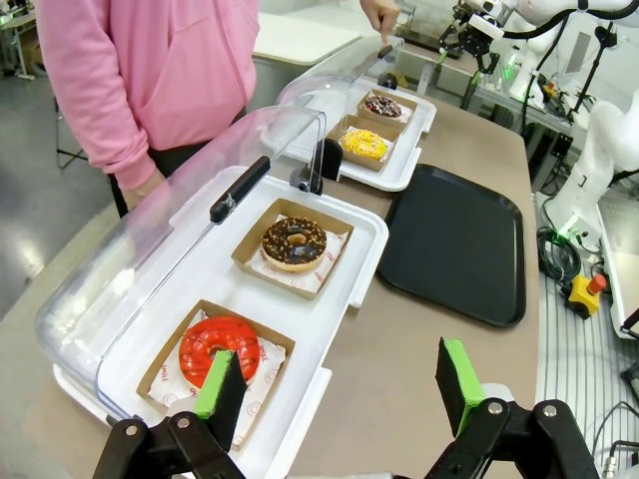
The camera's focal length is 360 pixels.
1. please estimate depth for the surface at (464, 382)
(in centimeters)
10.7 centimeters.
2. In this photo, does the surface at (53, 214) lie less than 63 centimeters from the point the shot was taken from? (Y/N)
N.
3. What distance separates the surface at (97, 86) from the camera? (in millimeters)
380 millimeters.
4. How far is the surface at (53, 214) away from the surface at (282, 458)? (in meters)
1.835 meters.
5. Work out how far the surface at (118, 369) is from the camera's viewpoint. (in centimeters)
36.4 centimeters.
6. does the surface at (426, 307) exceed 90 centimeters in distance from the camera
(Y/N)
N.
